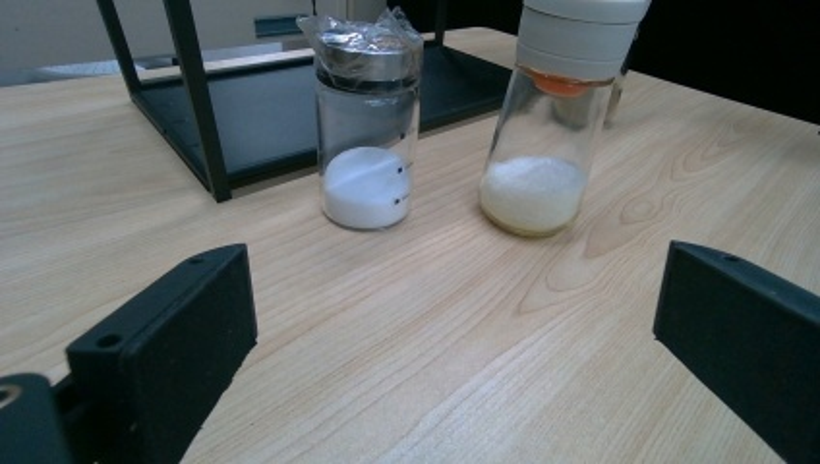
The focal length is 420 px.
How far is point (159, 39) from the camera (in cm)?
139.4
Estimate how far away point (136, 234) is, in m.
0.23
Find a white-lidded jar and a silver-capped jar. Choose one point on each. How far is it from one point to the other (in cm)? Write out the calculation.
White-lidded jar: pixel (552, 124), depth ≈ 22.9 cm
Silver-capped jar: pixel (368, 116), depth ≈ 22.0 cm
Gap in the image plane ≈ 10.0 cm
Depth gap = 22.9 - 22.0 = 0.9 cm
Distance = √(gap in the image plane² + depth gap²) = √(10.0² + 0.9²) = 10.0 cm
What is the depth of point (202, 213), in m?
0.26
